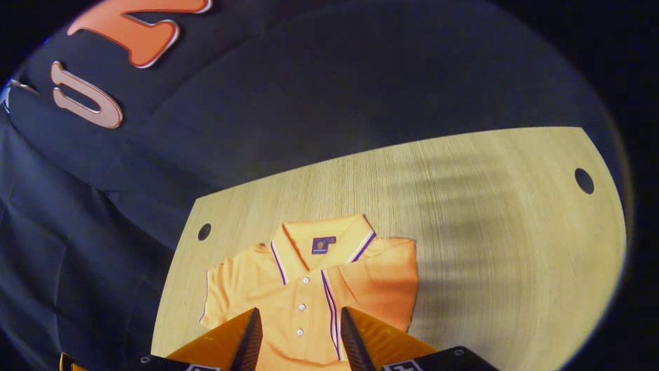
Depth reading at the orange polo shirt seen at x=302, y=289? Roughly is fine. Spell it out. Twenty-seven centimetres.
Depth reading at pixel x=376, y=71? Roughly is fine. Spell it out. Twenty-three centimetres.
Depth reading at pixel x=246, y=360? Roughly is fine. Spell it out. Seven centimetres.
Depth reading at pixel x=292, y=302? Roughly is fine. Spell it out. Twenty-six centimetres.
